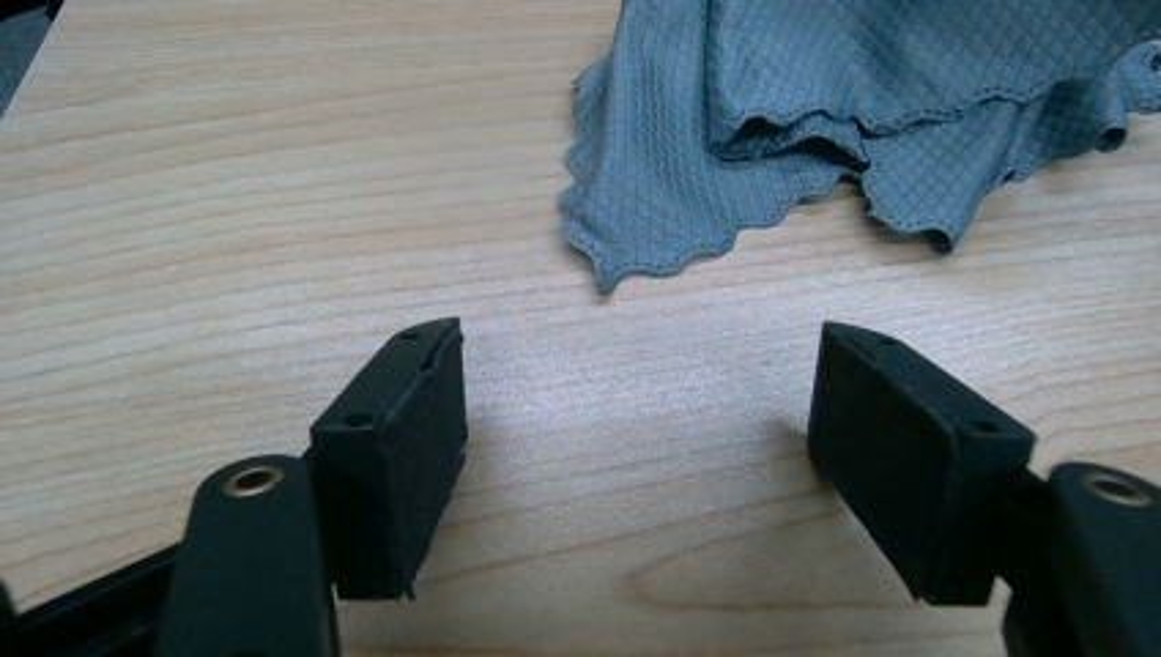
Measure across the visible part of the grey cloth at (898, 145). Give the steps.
Actual size: about 12.6 cm
Endpoints: (573, 145), (1121, 145)
Size in pixels = 1121 - 573 = 548 px
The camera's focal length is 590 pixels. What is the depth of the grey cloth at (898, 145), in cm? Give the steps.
Depth = focal length * actual size / size in pixels = 590 * 12.6 / 548 = 13.6 cm
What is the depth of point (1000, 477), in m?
0.061
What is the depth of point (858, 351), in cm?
7.9
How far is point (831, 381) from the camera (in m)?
0.085
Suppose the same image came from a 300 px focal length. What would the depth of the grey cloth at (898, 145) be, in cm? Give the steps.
Depth = focal length * actual size / size in pixels = 300 * 12.6 / 548 = 6.9 cm
